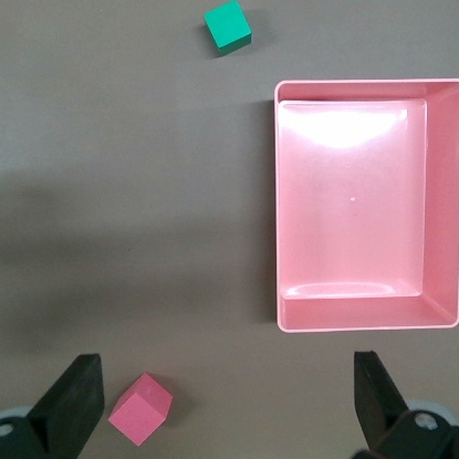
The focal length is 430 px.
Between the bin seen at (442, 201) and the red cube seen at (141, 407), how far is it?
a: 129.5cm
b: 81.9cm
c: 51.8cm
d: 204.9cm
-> c
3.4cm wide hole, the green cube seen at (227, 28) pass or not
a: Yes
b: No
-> b
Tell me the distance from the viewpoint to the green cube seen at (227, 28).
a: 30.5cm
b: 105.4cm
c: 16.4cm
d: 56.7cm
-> d
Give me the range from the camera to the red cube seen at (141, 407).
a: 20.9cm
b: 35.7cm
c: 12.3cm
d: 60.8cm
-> d
